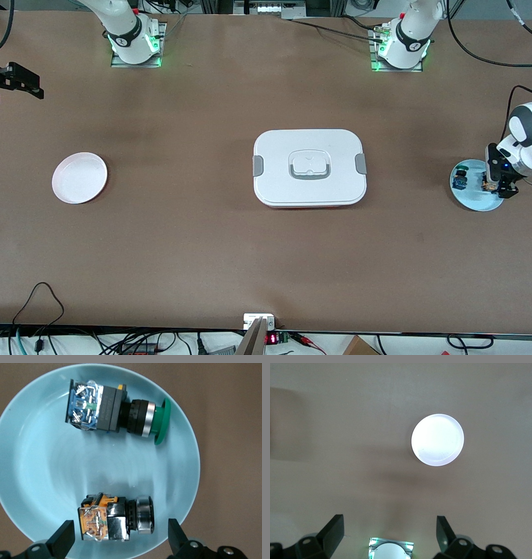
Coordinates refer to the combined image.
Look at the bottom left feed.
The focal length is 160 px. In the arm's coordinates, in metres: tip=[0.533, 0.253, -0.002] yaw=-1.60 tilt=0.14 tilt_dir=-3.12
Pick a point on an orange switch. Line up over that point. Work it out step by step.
Orange switch: at (110, 520)
Going straight down, the gripper lands at: (122, 522)
Offset right in the picture ≈ -0.008 m
Offset up in the picture ≈ 0.017 m
Picture right, in the arm's axes = (cos(yaw), sin(yaw)) = (cos(-1.60), sin(-1.60)) = (-0.029, -1.000)
Picture up, in the arm's axes = (-sin(yaw), cos(yaw)) = (1.000, -0.029)
Move = offset right × picture right + offset up × picture up = -0.008 × (-0.029, -1.000) + 0.017 × (1.000, -0.029) = (0.017, 0.008) m
Target = tip + move = (0.533, 0.253) + (0.017, 0.008) = (0.550, 0.261) m
Length of the move = √(0.017² + 0.008²) = 0.019 m
Already lined up (within 0.02 m)? 0.019 < 0.02, so yes
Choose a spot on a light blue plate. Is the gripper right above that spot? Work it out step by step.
Light blue plate: at (36, 469)
Going straight down, the gripper lands at: (122, 522)
Offset right in the picture ≈ -0.084 m
Offset up in the picture ≈ 0.057 m
Picture right, in the arm's axes = (cos(yaw), sin(yaw)) = (cos(-1.60), sin(-1.60)) = (-0.029, -1.000)
Picture up, in the arm's axes = (-sin(yaw), cos(yaw)) = (1.000, -0.029)
Move = offset right × picture right + offset up × picture up = -0.084 × (-0.029, -1.000) + 0.057 × (1.000, -0.029) = (0.059, 0.082) m
Target = tip + move = (0.533, 0.253) + (0.059, 0.082) = (0.592, 0.335) m
Length of the move = √(0.059² + 0.082²) = 0.101 m
Lined up (within 0.02 m)? 0.101 ≥ 0.02, so no
